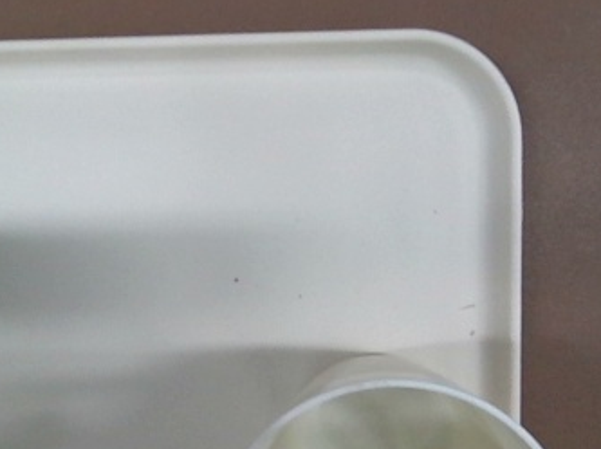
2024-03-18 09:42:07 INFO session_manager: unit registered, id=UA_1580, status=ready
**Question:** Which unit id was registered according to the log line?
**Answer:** The registered unit id is UA_1580.

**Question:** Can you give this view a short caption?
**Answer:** A pale cup by a white tray's rounded corner

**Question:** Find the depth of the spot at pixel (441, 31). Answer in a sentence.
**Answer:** The spot at pixel (441, 31) lies at roughly 0.226 m from the camera.

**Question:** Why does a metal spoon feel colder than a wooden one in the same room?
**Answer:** Metal conducts heat away from your hand faster than wood does.

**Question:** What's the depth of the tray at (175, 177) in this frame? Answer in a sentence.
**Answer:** From the lens, the tray at (175, 177) is about 0.228 m away.

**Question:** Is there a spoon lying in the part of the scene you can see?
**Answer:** No, there isn't.

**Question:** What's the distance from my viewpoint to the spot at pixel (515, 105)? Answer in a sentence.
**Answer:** The spot at pixel (515, 105) lies at roughly 0.217 m from the camera.

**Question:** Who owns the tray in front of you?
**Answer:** I can't tell that from the photo.

